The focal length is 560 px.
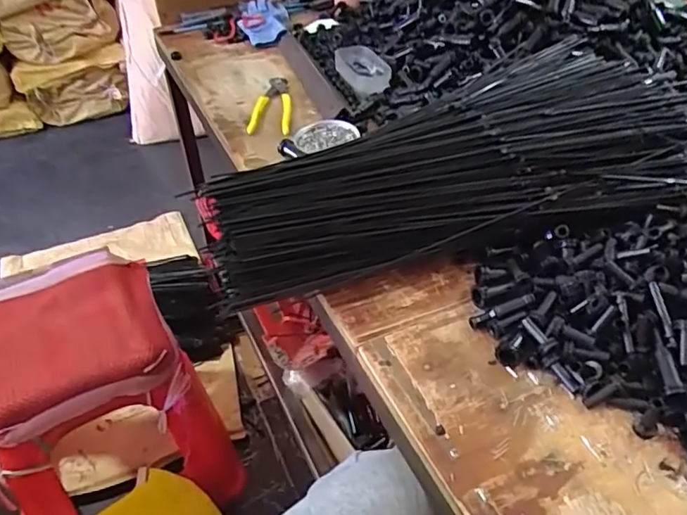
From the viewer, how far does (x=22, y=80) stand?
2.008 metres

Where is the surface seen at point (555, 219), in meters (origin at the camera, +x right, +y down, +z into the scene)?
(0.220, -0.039, 0.582)

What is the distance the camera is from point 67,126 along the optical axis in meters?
2.185

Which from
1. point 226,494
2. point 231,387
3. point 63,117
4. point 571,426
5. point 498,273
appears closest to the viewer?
point 571,426

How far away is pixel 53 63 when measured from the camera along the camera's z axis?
204.9 cm

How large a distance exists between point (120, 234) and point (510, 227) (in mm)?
1422

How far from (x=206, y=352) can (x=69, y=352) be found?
566mm

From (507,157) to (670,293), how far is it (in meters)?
0.206

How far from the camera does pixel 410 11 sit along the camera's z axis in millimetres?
959

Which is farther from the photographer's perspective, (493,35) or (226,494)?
(226,494)

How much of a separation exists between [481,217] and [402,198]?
0.272 feet

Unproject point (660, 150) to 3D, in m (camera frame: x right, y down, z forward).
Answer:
(0.342, -0.115, 0.604)

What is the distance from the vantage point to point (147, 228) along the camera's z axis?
68.06 inches

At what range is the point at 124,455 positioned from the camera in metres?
1.190

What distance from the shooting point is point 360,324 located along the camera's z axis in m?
0.551

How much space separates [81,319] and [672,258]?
83.0 centimetres

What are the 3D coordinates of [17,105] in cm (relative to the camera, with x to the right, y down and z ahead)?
(-119.7, -56.0, 205.9)

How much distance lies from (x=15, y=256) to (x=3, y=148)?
676mm

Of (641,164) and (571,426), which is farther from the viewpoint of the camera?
(641,164)

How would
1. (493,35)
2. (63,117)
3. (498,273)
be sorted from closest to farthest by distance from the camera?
1. (498,273)
2. (493,35)
3. (63,117)

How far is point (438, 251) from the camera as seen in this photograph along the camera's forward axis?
591 mm

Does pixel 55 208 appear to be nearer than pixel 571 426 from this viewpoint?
No

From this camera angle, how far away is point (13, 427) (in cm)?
78.8
